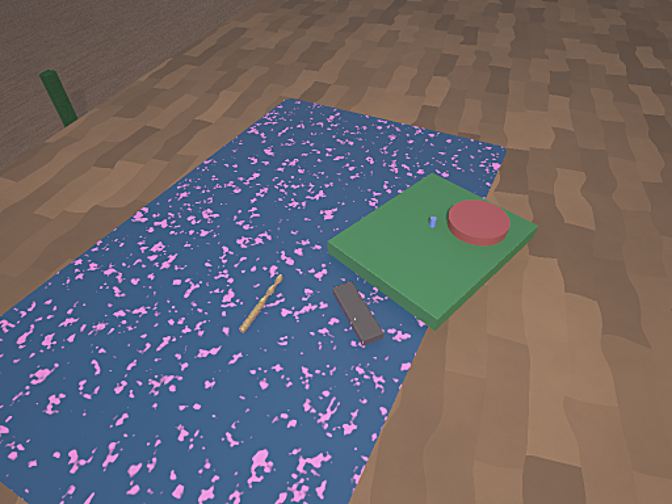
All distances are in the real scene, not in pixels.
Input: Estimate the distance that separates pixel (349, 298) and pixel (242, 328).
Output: about 83 mm
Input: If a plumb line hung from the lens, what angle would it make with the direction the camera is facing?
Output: about 45 degrees
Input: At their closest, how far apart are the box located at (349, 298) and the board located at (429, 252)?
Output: about 13 mm
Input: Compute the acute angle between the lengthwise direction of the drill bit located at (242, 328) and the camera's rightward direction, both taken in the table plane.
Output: about 65 degrees
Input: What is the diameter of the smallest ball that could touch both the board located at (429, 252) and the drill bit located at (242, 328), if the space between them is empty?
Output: about 48 mm
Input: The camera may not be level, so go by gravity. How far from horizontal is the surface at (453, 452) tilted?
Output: about 0 degrees
